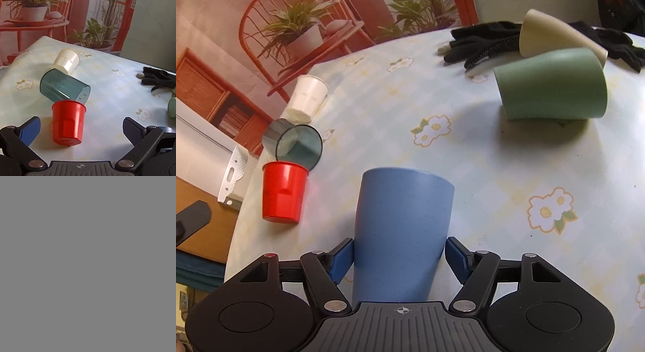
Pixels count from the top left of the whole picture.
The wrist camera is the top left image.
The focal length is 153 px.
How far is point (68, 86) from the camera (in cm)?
30.1
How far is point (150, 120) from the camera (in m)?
0.35
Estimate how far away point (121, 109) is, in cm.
36.2
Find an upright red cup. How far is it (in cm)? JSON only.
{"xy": [67, 122], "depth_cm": 25.0}
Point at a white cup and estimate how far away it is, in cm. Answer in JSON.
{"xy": [66, 61], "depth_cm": 38.6}
